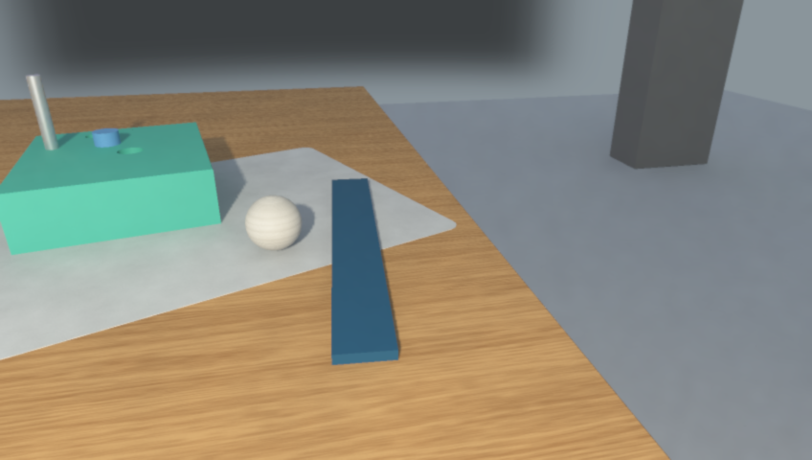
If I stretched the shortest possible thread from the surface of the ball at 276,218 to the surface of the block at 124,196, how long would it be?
2.0 in

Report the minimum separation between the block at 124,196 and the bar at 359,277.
3.5 in

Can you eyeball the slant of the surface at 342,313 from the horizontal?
0°

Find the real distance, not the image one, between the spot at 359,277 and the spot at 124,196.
7.8 in

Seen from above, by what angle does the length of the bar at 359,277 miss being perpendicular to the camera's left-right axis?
7°

